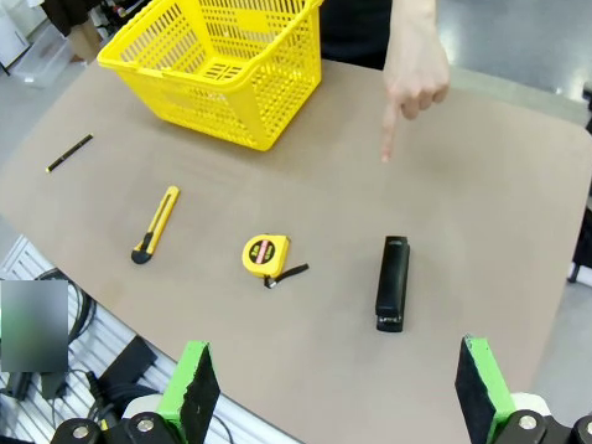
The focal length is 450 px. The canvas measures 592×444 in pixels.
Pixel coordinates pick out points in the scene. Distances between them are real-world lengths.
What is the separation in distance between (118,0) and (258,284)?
3.088 meters

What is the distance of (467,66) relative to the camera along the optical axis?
6.575 feet

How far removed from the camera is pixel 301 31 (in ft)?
2.093

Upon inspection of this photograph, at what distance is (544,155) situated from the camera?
0.603m

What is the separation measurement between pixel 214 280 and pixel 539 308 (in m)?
0.443

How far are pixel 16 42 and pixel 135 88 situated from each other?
3626mm

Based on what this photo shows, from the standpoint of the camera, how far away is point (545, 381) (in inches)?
48.16

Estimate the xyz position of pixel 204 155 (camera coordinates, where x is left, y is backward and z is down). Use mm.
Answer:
(161, -778, -116)

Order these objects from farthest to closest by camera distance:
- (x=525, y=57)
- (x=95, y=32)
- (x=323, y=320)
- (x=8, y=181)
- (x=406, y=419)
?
(x=95, y=32), (x=525, y=57), (x=8, y=181), (x=323, y=320), (x=406, y=419)

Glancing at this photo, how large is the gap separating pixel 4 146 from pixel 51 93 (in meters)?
0.502

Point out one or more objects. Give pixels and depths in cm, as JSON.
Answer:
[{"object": "stapler", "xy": [393, 284], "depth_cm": 52.4}]

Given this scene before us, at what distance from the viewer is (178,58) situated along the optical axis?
2.795 ft

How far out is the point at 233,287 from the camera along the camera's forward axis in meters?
0.626

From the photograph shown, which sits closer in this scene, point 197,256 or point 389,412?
point 389,412

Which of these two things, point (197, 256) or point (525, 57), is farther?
point (525, 57)

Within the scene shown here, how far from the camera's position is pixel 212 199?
0.720 m

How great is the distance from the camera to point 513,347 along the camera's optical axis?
483 millimetres

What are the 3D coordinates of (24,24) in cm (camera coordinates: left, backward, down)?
(261.7, -343.8, -183.4)
